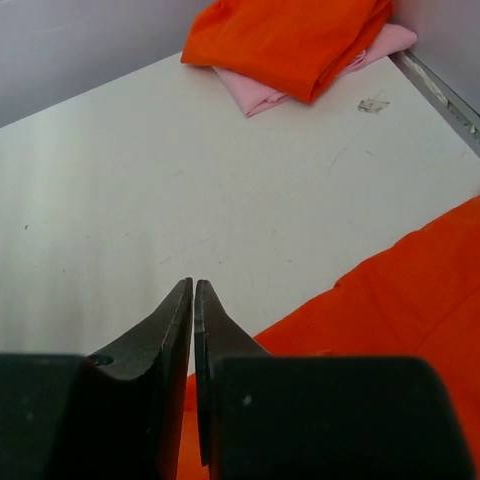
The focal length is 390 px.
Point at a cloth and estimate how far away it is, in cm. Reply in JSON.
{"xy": [264, 40], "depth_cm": 47.8}
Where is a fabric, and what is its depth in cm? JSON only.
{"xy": [255, 97], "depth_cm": 47.7}
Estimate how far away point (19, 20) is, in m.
0.572
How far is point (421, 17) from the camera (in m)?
0.441
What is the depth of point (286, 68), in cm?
45.3
